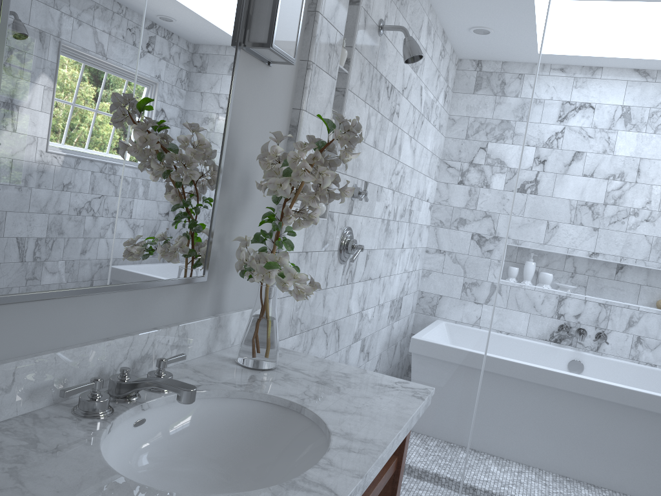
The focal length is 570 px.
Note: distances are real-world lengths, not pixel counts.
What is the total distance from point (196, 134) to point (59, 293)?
1.71ft

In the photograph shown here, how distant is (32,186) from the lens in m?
1.00

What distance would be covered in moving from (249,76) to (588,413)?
388 centimetres

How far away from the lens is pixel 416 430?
4.86 m

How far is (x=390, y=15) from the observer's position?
233 inches

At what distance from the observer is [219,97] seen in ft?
4.85

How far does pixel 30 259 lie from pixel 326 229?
13.1 ft

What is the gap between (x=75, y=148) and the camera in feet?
3.53

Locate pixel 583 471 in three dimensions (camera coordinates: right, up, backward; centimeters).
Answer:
(187, -164, -422)

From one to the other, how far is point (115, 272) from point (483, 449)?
402 cm

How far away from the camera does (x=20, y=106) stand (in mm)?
954

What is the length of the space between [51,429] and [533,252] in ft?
17.8

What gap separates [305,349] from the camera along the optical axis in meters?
4.57

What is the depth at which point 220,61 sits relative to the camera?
1.46 meters

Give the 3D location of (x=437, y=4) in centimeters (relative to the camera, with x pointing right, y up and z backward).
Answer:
(118, 269, -631)

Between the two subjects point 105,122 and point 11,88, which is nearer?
point 11,88

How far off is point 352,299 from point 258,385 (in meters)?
3.54

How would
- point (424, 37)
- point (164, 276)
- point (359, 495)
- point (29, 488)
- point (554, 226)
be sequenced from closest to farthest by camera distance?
point (29, 488) → point (359, 495) → point (164, 276) → point (554, 226) → point (424, 37)

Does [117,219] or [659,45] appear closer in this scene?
[117,219]

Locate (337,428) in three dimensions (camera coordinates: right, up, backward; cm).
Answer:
(2, -40, -126)

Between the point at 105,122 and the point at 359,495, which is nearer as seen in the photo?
the point at 359,495

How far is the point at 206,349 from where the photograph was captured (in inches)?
65.0

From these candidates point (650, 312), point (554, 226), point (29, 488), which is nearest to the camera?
point (29, 488)
